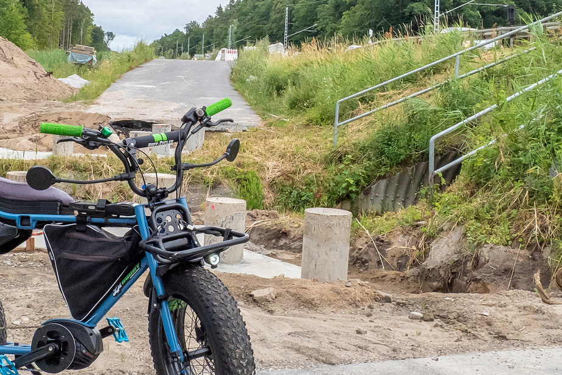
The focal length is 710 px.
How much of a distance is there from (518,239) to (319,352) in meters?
2.90

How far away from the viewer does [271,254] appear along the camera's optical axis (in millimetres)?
7897

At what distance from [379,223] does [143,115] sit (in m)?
8.39

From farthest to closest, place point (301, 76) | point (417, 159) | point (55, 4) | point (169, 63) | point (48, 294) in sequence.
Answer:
point (55, 4)
point (169, 63)
point (301, 76)
point (417, 159)
point (48, 294)

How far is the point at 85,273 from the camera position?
109 inches

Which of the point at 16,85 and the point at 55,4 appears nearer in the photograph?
the point at 16,85

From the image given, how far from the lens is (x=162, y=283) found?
8.84 feet

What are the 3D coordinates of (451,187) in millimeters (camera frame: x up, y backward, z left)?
(4, -7434, -1739)

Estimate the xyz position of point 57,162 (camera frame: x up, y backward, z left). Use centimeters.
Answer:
(33, -926, 295)

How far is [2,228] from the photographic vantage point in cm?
285

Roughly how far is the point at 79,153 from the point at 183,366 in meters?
8.21

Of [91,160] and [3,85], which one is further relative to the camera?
[3,85]

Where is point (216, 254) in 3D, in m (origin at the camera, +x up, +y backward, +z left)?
(-0.27, -2.80, 0.25)

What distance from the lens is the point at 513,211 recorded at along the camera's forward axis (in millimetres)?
6416

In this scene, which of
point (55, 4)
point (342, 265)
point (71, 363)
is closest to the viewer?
point (71, 363)

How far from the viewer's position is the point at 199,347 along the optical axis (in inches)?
106

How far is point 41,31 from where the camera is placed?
2747 inches

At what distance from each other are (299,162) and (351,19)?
58.5 meters

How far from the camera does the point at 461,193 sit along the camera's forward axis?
708cm

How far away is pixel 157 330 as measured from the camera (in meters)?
2.76

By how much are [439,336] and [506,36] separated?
6941 mm

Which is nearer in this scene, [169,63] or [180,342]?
[180,342]

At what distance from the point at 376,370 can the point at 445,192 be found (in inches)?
164
